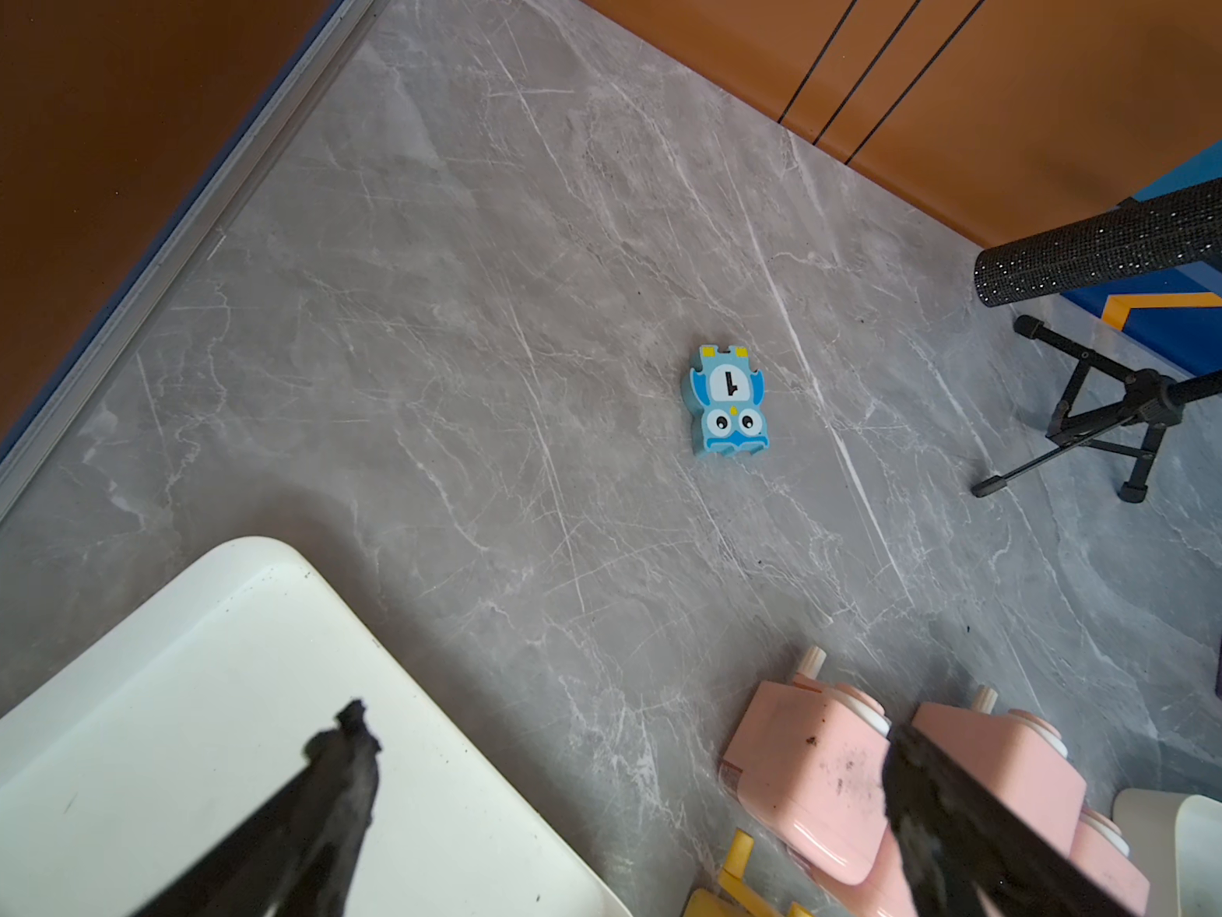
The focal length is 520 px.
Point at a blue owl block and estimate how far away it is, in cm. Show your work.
Location: (721, 387)
Edge pixels: (720, 351), (728, 455)
Span in pixels = sqrt((728 - 720)**2 + (455 - 351)**2) = 104 px
Actual span ~ 6.6 cm
Distance from the camera = focal length * actual span / span in pixels = 520 * 6.6 / 104 = 33.0 cm
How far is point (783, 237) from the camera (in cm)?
41.9
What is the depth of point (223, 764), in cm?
24.5
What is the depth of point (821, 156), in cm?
45.1
